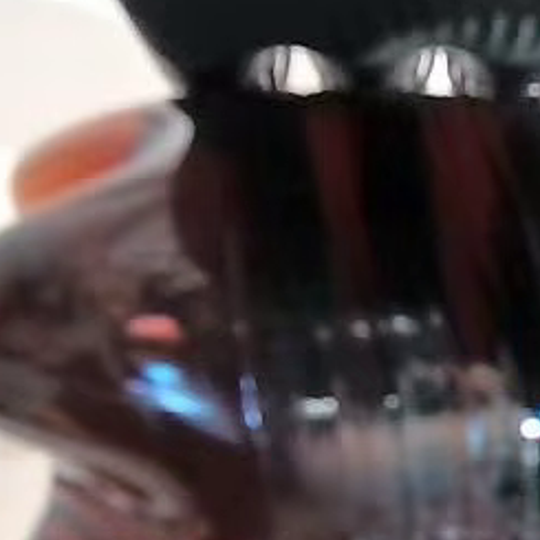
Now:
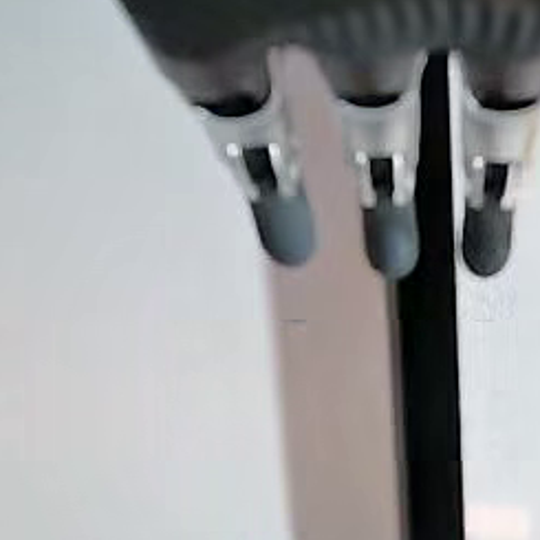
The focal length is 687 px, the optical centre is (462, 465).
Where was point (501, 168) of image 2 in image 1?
moved
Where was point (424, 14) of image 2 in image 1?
on the gripper
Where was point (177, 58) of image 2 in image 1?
on the gripper
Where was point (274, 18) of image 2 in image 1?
on the gripper
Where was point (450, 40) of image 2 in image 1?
on the gripper
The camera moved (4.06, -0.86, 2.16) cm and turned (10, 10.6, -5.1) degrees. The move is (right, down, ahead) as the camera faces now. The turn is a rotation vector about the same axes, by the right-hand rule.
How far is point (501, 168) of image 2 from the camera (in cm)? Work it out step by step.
Same point in image 1: it moved, so can't triangulate
Estimated depth ≈ 15.2 cm
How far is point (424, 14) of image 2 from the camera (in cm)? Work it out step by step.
Same point in image 1: it moves with the camera, so can't triangulate
Estimated depth ≈ 6.5 cm
